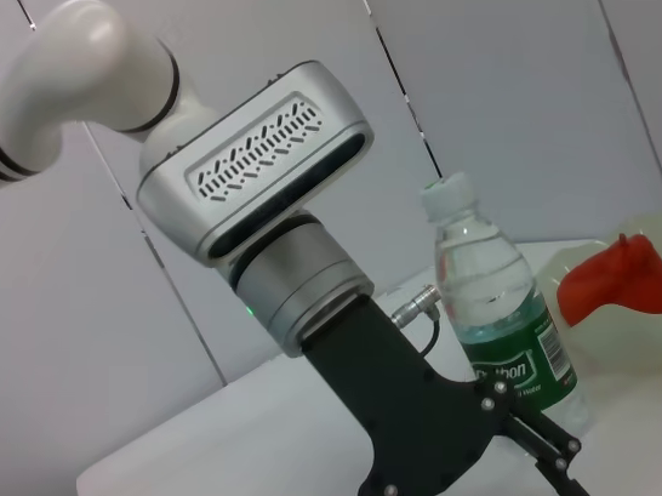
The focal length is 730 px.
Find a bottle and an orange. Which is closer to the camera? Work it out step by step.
Bottle: pixel (503, 330), depth ≈ 44.1 cm
Orange: pixel (625, 288), depth ≈ 54.2 cm
Compare the depths: 44.1 < 54.2
Closer to the camera: bottle
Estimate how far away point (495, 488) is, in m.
0.448
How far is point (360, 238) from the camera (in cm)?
105.1
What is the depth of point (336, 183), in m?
1.029
